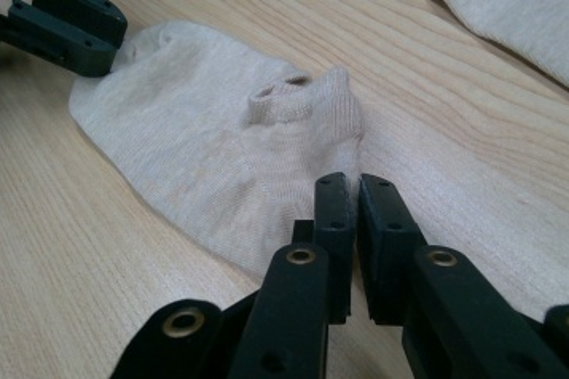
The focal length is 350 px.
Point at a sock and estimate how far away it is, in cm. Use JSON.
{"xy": [220, 131], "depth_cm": 13.9}
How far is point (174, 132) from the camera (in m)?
0.146
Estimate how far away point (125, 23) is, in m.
0.175
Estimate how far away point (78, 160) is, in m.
0.159
